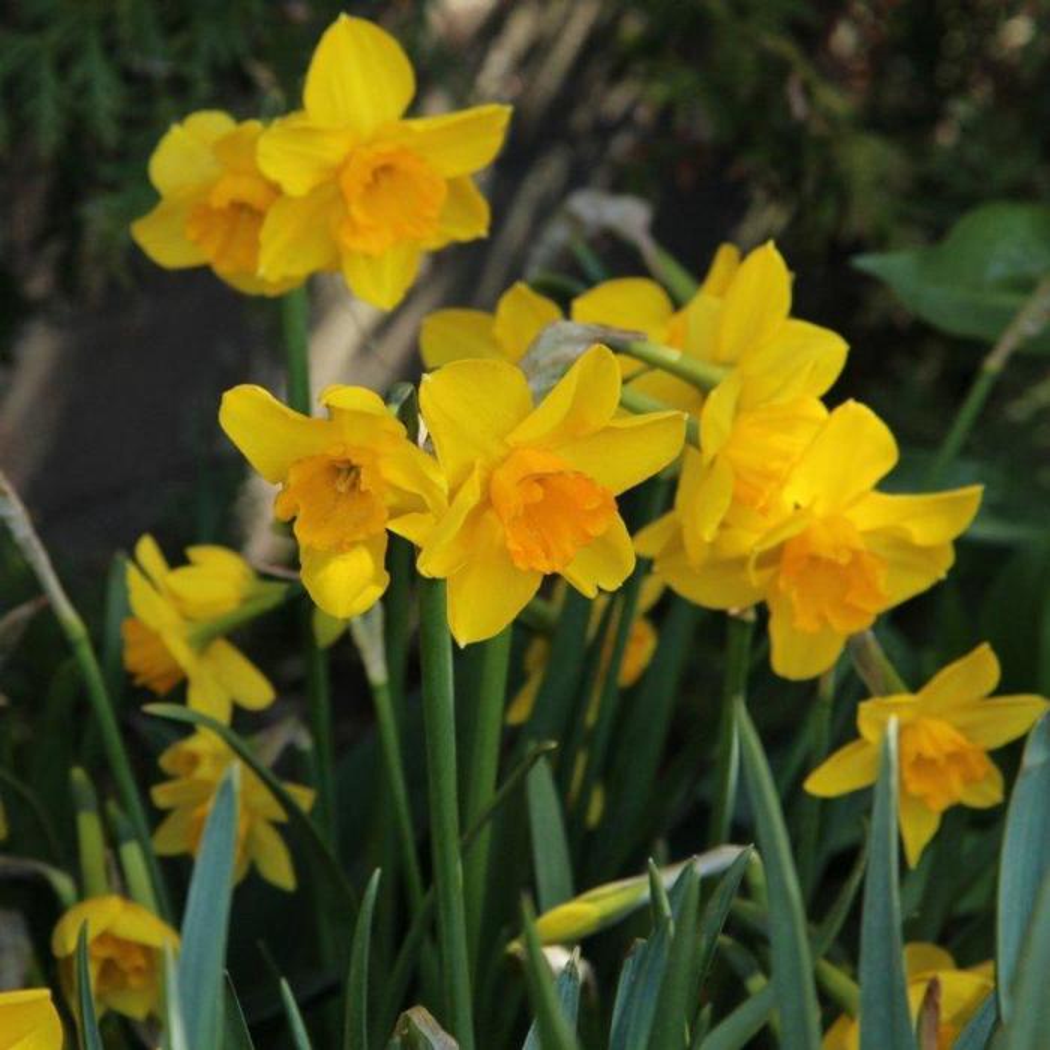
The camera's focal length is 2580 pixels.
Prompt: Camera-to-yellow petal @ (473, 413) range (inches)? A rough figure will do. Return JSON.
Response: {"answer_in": 21}

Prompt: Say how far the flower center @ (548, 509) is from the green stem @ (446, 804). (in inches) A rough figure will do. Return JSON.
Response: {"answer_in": 3}

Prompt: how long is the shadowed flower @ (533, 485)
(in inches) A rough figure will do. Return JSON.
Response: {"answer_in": 3}

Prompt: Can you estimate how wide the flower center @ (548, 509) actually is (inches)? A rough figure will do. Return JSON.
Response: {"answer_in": 1}

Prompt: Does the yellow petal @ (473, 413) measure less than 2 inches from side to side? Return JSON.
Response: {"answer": true}

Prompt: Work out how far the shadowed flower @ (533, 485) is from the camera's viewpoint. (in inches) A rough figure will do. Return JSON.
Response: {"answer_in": 21}

